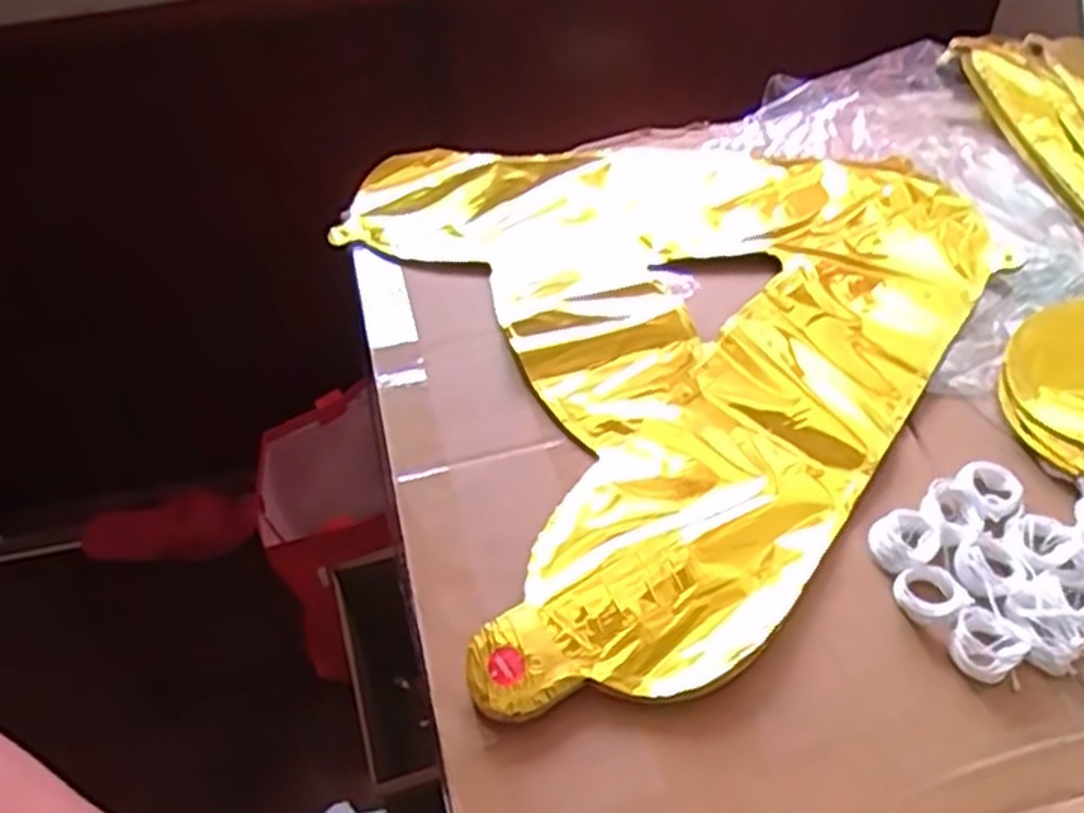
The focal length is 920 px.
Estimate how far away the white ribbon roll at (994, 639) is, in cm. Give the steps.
Opposite edges: (954, 623), (1021, 661)
True size ~ 3.1 cm
Apparent size = sqrt((1021 - 954)**2 + (661 - 623)**2) = 77 px
Depth = focal length * true size / apparent size = 920 * 3.1 / 77 = 37.0 cm
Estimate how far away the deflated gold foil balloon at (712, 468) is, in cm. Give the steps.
Opposite edges: (327, 238), (996, 238)
True size ~ 36.1 cm
Apparent size = 996 - 327 = 669 px
Depth = focal length * true size / apparent size = 920 * 36.1 / 669 = 49.6 cm
